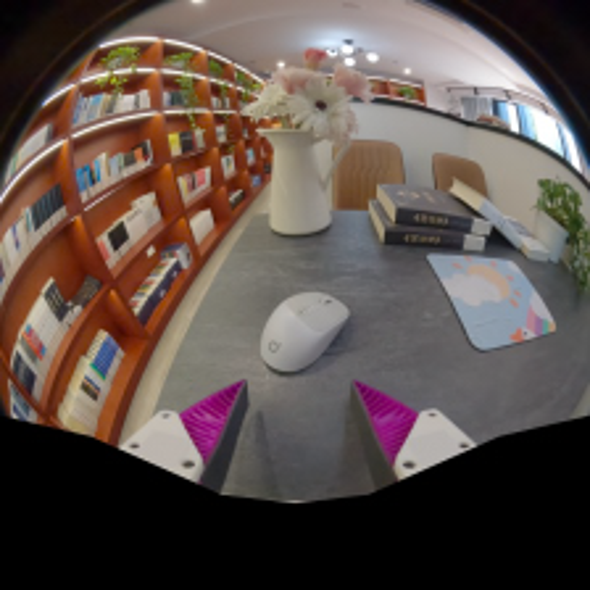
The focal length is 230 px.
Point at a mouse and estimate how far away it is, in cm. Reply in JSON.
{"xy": [298, 333], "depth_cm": 21.2}
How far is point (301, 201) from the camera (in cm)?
39.8
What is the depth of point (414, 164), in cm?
111.8
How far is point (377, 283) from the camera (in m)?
0.308
